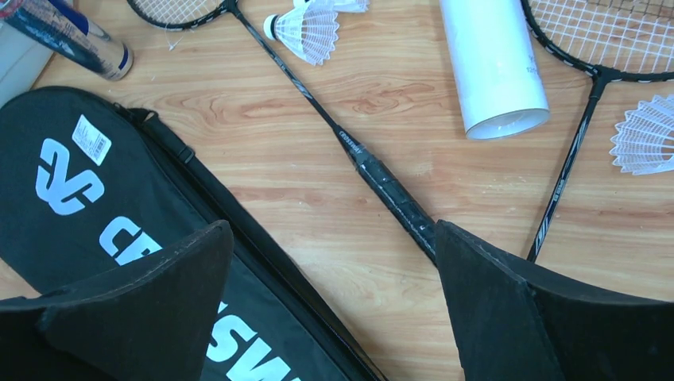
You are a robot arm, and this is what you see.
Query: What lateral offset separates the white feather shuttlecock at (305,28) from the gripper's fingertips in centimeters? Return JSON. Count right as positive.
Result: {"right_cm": -2.3}
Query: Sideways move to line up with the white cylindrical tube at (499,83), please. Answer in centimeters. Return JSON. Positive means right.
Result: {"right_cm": 13.6}
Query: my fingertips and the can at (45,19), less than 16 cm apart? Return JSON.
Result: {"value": false}
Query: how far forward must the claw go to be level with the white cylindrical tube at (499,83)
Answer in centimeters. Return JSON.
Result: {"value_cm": 15.3}
